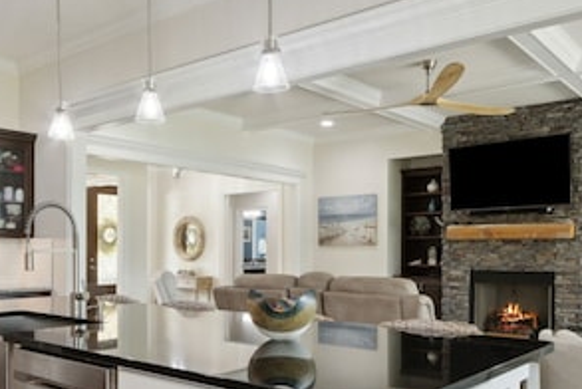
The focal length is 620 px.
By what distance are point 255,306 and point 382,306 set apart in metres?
3.28

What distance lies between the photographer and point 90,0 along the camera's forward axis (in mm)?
4470

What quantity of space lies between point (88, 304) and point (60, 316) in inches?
21.3

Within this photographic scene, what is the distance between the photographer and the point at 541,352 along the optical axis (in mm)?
1907

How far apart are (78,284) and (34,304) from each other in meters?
2.08

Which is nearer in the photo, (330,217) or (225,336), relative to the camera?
(225,336)

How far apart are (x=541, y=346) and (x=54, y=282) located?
478cm

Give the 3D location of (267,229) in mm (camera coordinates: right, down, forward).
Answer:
(-383, 565, 9490)

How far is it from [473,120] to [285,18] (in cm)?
476

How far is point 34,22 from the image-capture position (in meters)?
4.89

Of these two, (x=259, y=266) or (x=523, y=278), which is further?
(x=259, y=266)

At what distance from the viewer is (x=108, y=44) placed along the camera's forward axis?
197 inches

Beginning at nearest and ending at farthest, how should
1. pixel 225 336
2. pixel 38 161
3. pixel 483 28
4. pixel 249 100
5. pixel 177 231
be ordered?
pixel 225 336, pixel 483 28, pixel 38 161, pixel 249 100, pixel 177 231

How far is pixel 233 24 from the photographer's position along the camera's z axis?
4080mm

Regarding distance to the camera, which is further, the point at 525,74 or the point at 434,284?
the point at 434,284

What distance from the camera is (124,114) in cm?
487

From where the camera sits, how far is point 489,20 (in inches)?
118

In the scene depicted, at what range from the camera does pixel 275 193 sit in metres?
9.43

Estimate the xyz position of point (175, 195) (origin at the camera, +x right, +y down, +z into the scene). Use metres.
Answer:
(-2.00, 0.05, 10.58)

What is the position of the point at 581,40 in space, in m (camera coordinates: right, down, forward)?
(2.36, -1.23, 5.41)

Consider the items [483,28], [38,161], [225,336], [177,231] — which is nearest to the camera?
[225,336]

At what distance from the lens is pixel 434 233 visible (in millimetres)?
9068

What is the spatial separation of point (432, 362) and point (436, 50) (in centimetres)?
193
